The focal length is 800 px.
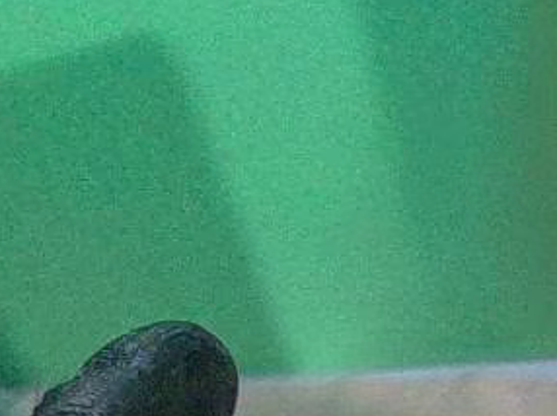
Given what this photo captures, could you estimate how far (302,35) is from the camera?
0.321m

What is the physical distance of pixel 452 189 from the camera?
12.59 inches

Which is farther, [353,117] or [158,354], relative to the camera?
[353,117]

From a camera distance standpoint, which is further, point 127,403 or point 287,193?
point 287,193

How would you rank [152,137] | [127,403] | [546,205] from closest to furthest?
1. [127,403]
2. [546,205]
3. [152,137]

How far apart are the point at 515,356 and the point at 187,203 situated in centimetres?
16.3

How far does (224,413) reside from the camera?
10.1 cm

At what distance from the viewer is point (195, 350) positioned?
0.309 ft

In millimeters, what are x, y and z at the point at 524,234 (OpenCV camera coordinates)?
(100, 10, 315)

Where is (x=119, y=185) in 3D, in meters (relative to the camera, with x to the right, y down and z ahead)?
(-0.071, -0.009, 0.381)

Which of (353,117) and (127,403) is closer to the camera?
(127,403)

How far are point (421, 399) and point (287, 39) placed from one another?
0.525ft

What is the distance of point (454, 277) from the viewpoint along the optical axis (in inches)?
13.17

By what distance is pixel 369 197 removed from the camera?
33.6cm

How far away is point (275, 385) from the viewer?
386mm

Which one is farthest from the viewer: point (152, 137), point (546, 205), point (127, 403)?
point (152, 137)

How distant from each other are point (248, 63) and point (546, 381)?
0.181 meters

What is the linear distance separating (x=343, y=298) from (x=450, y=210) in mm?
68

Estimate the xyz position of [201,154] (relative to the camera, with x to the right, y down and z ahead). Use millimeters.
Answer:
(-32, -22, 359)

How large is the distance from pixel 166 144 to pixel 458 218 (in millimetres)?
132

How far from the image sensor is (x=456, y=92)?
305mm

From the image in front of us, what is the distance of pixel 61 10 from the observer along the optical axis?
0.357 meters
